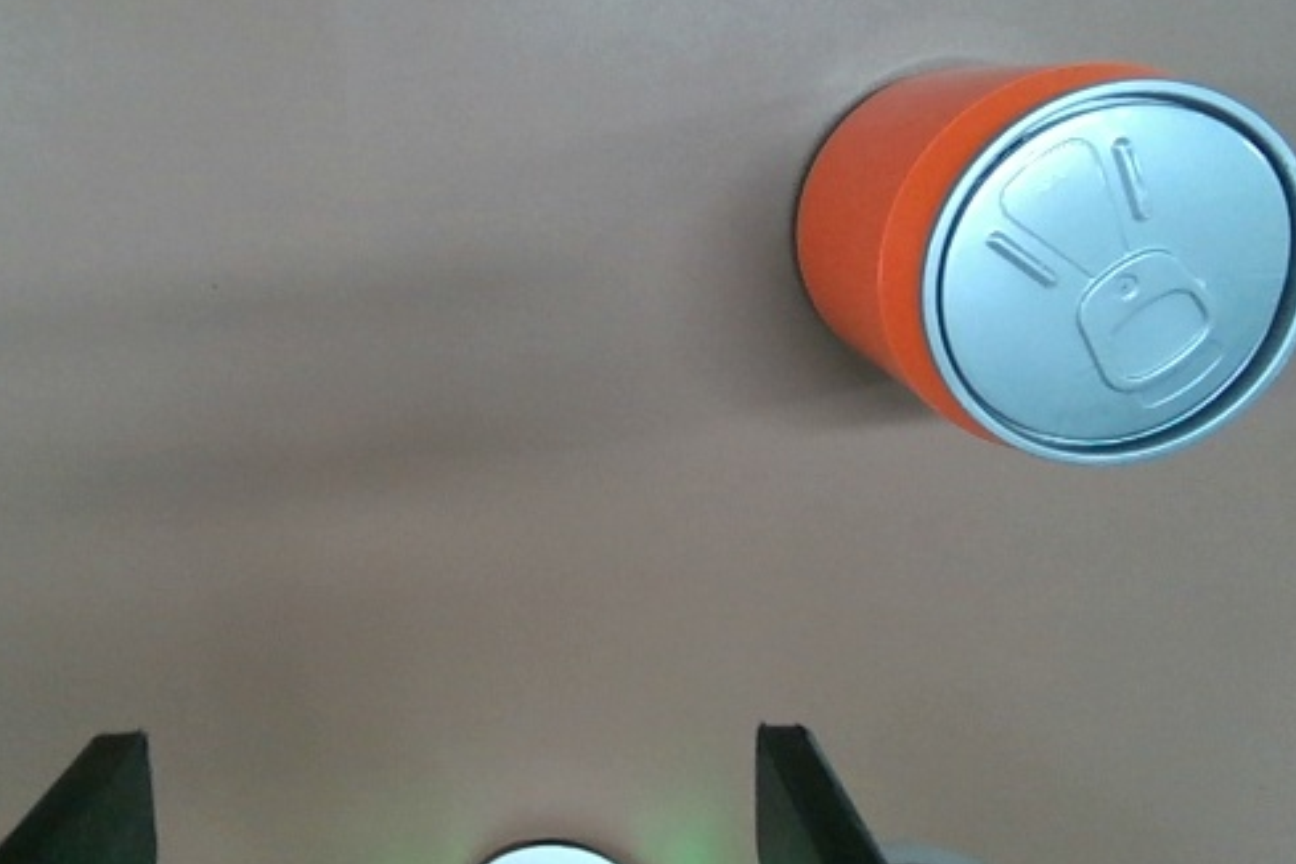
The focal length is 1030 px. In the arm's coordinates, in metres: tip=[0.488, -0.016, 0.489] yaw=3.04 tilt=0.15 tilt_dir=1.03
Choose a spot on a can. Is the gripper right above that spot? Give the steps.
Can: pixel (1066, 247)
Going straight down, the gripper lands at: (546, 273)
Offset right in the image ≈ 0.221 m
Offset up in the image ≈ 0.042 m
Image right, in the arm's axes = (cos(yaw), sin(yaw)) = (cos(3.04), sin(3.04)) = (-0.995, 0.101)
Image up, in the arm's axes = (-sin(yaw), cos(yaw)) = (-0.101, -0.995)
Move = offset right × image right + offset up × image up = 0.221 × (-0.995, 0.101) + 0.042 × (-0.101, -0.995) = (-0.224, -0.019) m
Target = tip + move = (0.488, -0.016) + (-0.224, -0.019) = (0.264, -0.035) m
Distance to move = √((-0.224)² + (-0.019)²) = 0.225 m
Lined up (within 0.02 m)? 0.225 ≥ 0.02, so no
